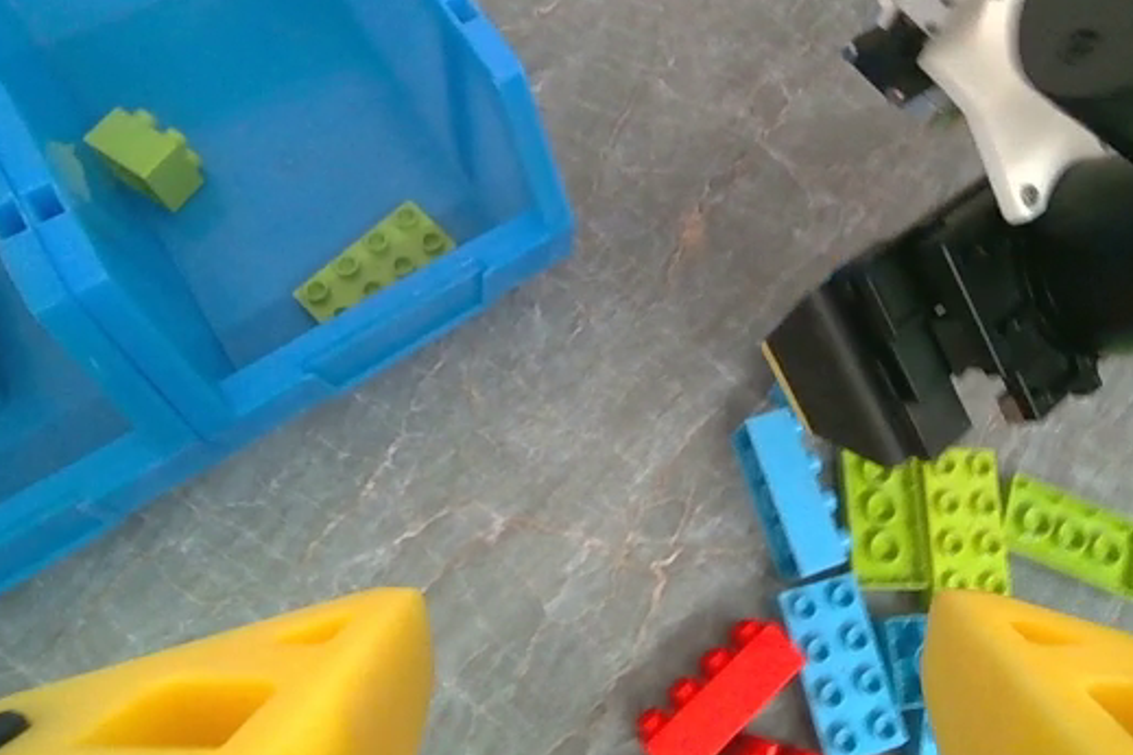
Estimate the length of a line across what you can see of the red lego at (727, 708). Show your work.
Real size: about 2.2 cm
Edges: (700, 681), (745, 726)
Size in pixels = sqrt((745 - 700)^2 + (726 - 681)^2) = 64 px
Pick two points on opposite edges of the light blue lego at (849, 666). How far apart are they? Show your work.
Real size: about 3.2 cm
Edges: (801, 682), (880, 656)
Size in pixels = sqrt((880 - 801)^2 + (682 - 656)^2) = 83 px
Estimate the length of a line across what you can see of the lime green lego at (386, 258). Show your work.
Real size: about 6.3 cm
Edges: (313, 316), (433, 221)
Size in pixels = sqrt((433 - 313)^2 + (316 - 221)^2) = 153 px
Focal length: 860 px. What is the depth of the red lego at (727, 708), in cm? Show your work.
Depth = focal length * real size / size in pixels = 860 * 2.2 / 64 = 29.6 cm
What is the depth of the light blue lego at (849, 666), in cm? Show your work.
Depth = focal length * real size / size in pixels = 860 * 3.2 / 83 = 33.2 cm
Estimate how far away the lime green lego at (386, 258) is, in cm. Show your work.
Depth = focal length * real size / size in pixels = 860 * 6.3 / 153 = 35.4 cm
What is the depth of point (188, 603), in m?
0.320
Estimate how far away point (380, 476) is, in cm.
34.5
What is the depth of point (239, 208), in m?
0.373
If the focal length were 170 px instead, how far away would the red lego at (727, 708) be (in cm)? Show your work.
Depth = focal length * real size / size in pixels = 170 * 2.2 / 64 = 5.8 cm
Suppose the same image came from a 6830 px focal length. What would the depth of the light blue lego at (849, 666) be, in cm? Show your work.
Depth = focal length * real size / size in pixels = 6830 * 3.2 / 83 = 263.3 cm
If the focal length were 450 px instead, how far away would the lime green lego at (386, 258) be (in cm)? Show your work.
Depth = focal length * real size / size in pixels = 450 * 6.3 / 153 = 18.5 cm
